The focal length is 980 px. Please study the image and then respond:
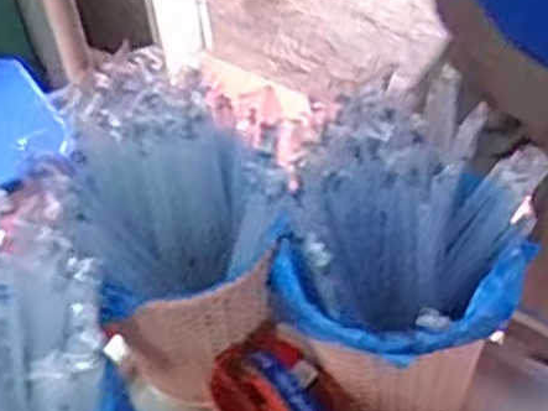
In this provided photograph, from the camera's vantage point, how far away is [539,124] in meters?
1.401

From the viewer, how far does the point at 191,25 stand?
193.4cm

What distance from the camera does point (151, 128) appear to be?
57.7 centimetres

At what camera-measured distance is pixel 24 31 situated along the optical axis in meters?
1.552

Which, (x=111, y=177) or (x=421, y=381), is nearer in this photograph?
(x=111, y=177)

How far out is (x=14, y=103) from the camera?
4.836ft

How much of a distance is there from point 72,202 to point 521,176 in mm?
246

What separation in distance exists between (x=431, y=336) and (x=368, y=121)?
0.127 m

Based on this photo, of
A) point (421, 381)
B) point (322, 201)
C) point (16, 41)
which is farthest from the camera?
point (16, 41)

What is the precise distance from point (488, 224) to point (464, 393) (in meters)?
0.195

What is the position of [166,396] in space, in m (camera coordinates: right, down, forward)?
(-0.079, 0.141, 0.716)

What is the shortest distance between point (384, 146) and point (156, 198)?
157 mm

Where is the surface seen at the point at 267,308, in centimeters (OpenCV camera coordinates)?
(-0.4, 6.6, 62.0)

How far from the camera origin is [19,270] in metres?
0.503

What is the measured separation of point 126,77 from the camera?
23.53 inches

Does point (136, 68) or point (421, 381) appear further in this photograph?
point (421, 381)

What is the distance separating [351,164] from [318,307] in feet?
0.282

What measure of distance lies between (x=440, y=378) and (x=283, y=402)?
18.0 cm

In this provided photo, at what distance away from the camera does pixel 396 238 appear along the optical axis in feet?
1.908

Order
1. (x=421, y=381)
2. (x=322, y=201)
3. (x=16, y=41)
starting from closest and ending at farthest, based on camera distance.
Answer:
(x=322, y=201) → (x=421, y=381) → (x=16, y=41)

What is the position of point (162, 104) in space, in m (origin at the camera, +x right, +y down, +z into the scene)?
(-0.065, -0.059, 0.579)

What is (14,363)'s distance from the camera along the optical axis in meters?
0.546
